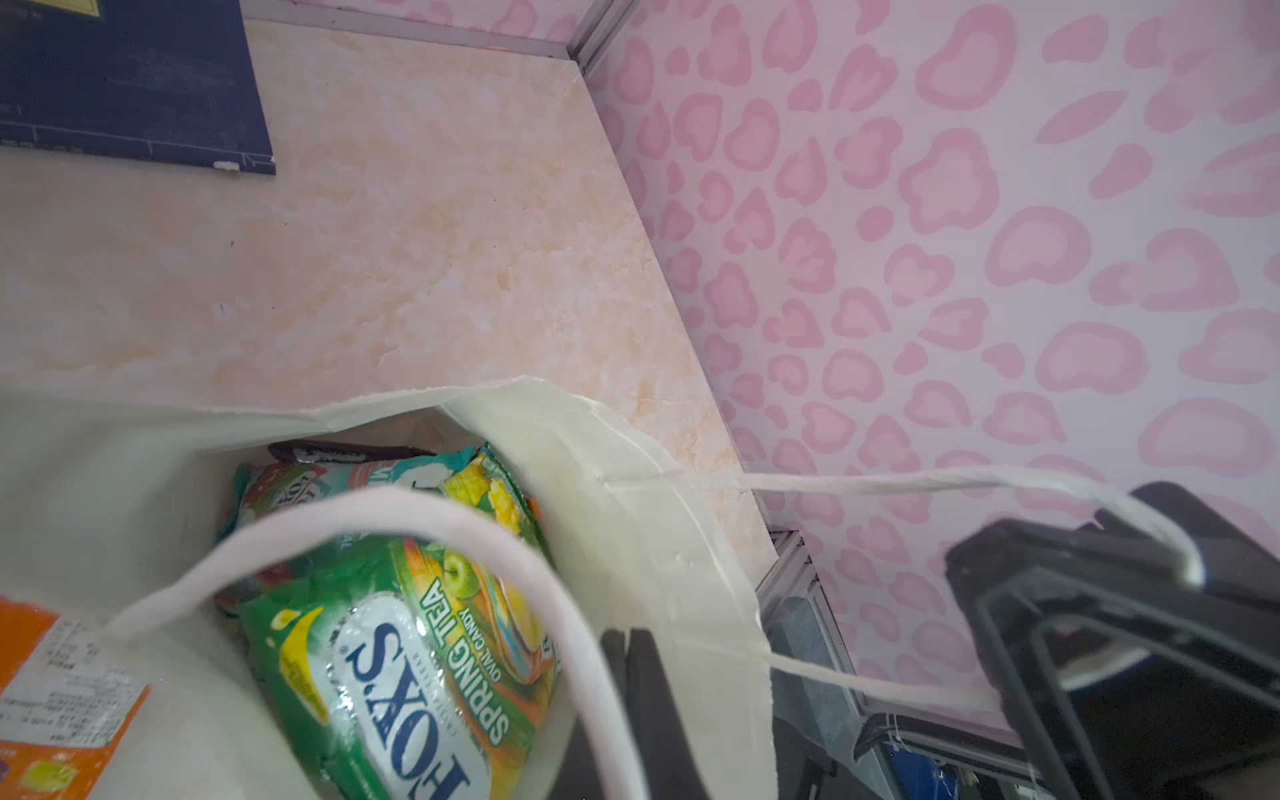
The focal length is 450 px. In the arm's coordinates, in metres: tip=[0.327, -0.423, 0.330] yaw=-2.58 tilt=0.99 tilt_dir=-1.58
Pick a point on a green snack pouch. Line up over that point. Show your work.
Green snack pouch: pixel (407, 665)
Where the gripper would land: (434, 611)
Offset right in the picture ~ -0.008 m
Offset up in the picture ~ -0.018 m
Picture right, in the arm's axes = (cos(yaw), sin(yaw)) = (cos(-2.58), sin(-2.58)) = (-0.846, -0.533)
Picture up, in the arm's axes = (-sin(yaw), cos(yaw)) = (0.533, -0.846)
Move = offset right * picture right + offset up * picture up = -0.008 * (-0.846, -0.533) + (-0.018) * (0.533, -0.846) = (-0.003, 0.019) m
Target = tip + move = (0.327, -0.423) + (-0.003, 0.019) = (0.324, -0.404) m
Distance to move = sqrt((-0.003)**2 + 0.019**2) = 0.019 m
Already lined up (within 0.02 m)? 0.019 < 0.02, so yes
